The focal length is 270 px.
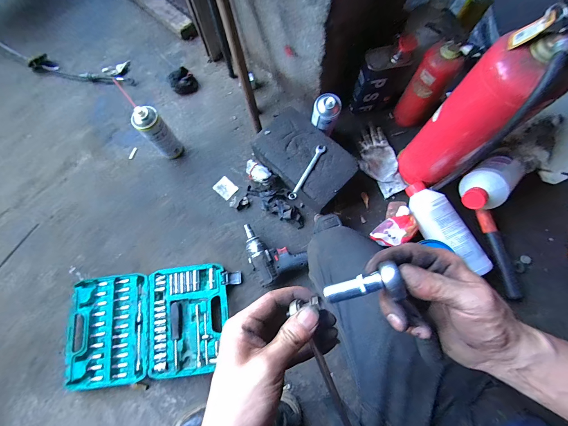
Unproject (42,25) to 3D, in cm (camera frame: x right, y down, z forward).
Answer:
(-89.3, -69.2, 99.5)

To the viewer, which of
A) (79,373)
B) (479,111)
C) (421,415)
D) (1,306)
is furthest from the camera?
(1,306)

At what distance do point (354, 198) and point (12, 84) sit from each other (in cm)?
122.2

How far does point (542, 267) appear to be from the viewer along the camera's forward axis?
0.698 metres

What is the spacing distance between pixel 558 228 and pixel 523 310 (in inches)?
9.63

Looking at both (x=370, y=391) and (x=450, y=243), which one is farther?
(x=450, y=243)

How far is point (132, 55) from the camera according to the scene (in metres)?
0.915

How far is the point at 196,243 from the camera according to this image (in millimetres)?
743

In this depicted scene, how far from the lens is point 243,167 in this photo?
30.94 inches

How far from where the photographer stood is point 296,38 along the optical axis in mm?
615

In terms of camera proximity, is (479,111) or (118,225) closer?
(479,111)

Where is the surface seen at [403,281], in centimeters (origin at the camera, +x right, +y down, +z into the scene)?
(9.7, 5.6, 21.7)

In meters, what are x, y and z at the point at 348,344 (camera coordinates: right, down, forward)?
(0.107, 0.219, 0.449)

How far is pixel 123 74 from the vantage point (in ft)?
2.909

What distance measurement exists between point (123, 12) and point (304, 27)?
81.8cm

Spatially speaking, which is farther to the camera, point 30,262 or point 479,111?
point 30,262

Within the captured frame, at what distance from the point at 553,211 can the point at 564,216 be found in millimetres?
33

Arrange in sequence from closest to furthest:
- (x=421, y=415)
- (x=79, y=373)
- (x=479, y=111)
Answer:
(x=421, y=415) → (x=479, y=111) → (x=79, y=373)

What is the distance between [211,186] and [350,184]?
1.306 feet

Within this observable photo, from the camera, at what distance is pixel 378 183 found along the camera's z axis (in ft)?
2.504

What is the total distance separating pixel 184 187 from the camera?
0.782 metres

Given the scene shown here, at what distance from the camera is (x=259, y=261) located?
2.190 feet

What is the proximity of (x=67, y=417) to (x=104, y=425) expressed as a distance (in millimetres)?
96
